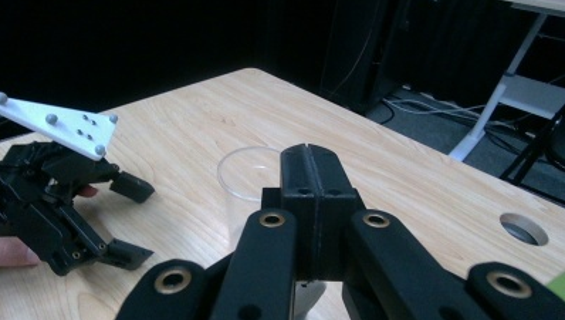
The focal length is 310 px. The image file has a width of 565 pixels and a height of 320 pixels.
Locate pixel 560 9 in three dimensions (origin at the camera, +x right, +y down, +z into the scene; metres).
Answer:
(0.961, -0.522, 1.087)

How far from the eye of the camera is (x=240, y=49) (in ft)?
5.403

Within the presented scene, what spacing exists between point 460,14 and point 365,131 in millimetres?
1821

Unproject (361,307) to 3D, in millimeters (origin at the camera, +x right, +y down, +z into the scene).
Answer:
(18, 34, 71)

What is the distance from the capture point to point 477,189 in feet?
1.393

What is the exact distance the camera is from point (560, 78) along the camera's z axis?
5.355ft

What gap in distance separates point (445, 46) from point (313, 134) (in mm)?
1909

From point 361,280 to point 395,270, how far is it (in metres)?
0.018

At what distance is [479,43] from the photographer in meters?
1.860

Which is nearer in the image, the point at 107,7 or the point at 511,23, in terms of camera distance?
the point at 107,7

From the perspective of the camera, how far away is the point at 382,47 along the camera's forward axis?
5.132ft

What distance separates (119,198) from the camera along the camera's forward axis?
34.3 centimetres

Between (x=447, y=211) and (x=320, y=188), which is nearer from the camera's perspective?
(x=320, y=188)

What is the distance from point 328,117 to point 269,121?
0.359 feet

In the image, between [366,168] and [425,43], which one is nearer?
[366,168]

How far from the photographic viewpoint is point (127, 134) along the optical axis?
0.441 m

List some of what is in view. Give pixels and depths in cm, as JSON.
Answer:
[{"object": "cup", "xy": [249, 179], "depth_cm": 29.6}]

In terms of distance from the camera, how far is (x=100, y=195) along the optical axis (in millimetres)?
343
